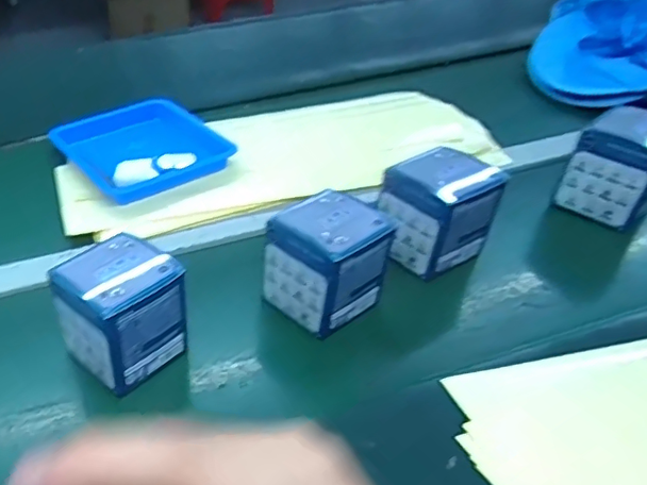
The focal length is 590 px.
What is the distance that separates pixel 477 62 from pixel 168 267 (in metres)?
0.732

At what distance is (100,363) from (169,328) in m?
0.065

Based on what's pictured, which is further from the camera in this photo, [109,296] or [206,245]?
[206,245]

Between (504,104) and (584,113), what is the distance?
4.45 inches

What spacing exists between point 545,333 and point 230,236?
318 millimetres

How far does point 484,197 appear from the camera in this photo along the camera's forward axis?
2.005 ft

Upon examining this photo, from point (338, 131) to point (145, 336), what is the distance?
0.541 metres

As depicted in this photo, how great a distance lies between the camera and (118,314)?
0.408m

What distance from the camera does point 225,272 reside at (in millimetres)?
632

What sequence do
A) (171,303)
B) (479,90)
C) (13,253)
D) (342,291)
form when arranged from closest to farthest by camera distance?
(171,303)
(342,291)
(13,253)
(479,90)

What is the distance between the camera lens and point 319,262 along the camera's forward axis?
502 mm

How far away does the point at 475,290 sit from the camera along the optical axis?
632 mm

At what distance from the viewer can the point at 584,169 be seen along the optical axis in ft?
2.374

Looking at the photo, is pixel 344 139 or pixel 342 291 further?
pixel 344 139

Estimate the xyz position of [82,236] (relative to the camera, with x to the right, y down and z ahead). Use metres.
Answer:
(-0.261, -0.008, 0.602)

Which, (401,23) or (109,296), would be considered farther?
(401,23)

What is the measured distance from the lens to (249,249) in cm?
63.0

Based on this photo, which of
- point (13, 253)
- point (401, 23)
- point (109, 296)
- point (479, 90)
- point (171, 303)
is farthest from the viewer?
point (401, 23)

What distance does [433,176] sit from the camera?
0.595m

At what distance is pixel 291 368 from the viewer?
0.596 metres

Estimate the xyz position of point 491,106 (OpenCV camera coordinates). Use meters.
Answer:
(0.246, -0.206, 1.066)

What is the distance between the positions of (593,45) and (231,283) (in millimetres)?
735

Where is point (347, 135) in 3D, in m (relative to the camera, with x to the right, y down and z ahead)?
(0.022, -0.149, 0.912)
